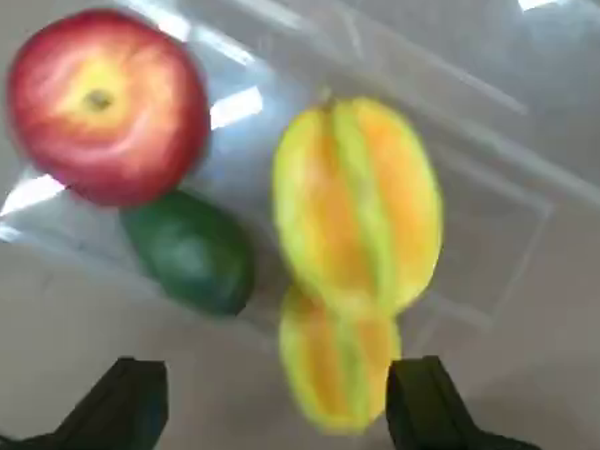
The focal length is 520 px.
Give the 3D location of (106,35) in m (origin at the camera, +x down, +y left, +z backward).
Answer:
(-0.071, 0.072, -0.191)

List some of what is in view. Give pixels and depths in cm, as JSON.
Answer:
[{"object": "shiny red apple", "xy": [108, 103], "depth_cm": 19.2}]

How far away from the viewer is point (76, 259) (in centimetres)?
35.5

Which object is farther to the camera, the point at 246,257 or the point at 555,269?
the point at 555,269

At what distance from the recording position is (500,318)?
403 mm

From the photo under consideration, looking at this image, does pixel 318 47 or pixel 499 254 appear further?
pixel 499 254

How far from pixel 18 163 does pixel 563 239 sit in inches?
15.75

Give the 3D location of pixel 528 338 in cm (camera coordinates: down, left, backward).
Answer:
(9.1, -18.2, -40.9)

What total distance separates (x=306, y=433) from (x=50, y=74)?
0.312m

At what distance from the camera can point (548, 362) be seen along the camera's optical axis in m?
0.415

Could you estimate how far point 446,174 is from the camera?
1.246 feet

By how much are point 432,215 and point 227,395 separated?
0.229m

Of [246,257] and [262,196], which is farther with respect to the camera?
[262,196]

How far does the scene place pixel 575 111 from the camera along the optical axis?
0.386 meters

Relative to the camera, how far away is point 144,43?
19.4 centimetres

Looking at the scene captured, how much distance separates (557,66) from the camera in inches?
14.91

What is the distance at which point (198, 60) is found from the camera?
345 mm

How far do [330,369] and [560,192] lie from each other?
9.29 inches
